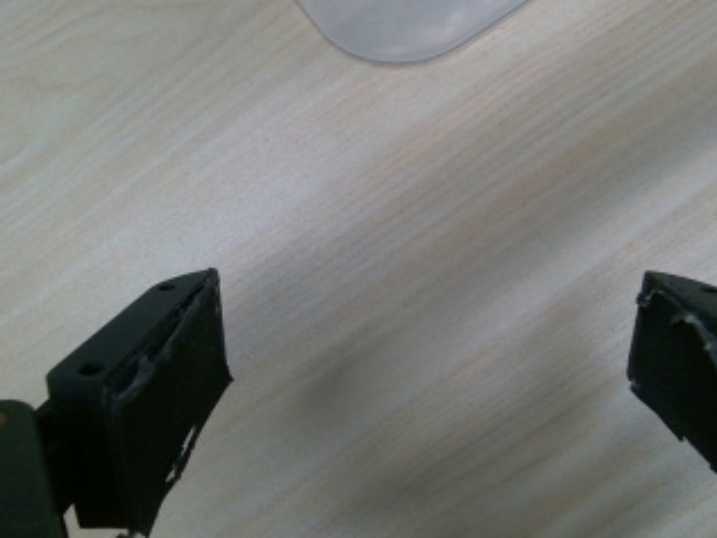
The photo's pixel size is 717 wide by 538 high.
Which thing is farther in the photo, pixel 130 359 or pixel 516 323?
pixel 516 323

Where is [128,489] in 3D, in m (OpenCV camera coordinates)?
(-0.031, 0.030, 0.067)

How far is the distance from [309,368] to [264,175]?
0.177ft

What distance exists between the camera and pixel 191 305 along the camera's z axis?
0.09m

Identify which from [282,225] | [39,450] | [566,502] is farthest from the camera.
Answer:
[282,225]

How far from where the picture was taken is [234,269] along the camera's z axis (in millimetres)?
132

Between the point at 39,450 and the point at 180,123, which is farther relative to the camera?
the point at 180,123

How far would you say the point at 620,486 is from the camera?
10.6 cm

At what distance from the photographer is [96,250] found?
0.14 meters

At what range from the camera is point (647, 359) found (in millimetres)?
86

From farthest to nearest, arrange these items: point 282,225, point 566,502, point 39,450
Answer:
point 282,225, point 566,502, point 39,450

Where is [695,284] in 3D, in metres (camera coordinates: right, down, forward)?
(0.058, 0.003, 0.081)

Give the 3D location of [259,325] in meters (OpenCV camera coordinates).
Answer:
(-0.025, 0.015, 0.128)

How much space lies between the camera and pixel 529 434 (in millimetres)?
112

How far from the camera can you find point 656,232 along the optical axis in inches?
4.62

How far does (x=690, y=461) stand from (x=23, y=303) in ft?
0.57

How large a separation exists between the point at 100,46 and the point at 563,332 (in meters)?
0.16

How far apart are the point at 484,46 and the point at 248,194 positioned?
7.7cm

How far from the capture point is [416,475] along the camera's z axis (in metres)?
0.11

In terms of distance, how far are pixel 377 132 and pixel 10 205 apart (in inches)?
4.26

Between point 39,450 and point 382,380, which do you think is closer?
point 39,450

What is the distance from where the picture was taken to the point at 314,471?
0.386 feet

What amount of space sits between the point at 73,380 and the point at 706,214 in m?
0.14
